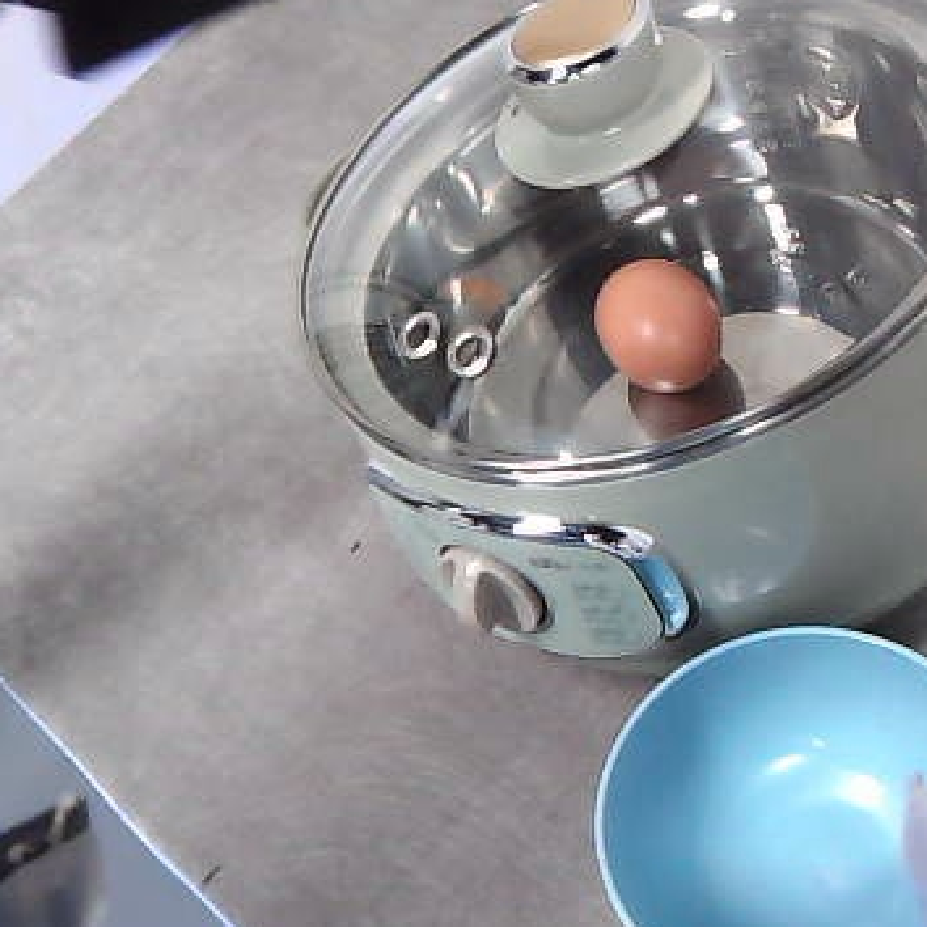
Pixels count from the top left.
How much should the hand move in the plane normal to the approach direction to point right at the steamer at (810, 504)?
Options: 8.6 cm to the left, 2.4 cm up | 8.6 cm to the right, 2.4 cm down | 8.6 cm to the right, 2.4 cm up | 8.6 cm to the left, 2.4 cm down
8.6 cm to the right, 2.4 cm down
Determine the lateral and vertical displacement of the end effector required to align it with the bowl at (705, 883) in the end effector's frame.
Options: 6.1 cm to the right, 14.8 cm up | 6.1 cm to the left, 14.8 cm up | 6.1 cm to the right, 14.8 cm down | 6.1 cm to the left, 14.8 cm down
6.1 cm to the right, 14.8 cm down
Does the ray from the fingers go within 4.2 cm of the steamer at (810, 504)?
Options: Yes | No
No
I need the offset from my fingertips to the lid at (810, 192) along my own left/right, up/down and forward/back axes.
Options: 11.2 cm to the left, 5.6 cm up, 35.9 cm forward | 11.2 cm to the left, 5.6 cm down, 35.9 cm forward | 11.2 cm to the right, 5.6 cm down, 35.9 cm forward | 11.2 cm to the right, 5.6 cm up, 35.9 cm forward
11.2 cm to the right, 5.6 cm up, 35.9 cm forward
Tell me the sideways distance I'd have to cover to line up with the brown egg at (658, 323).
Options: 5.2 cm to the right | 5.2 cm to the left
5.2 cm to the right
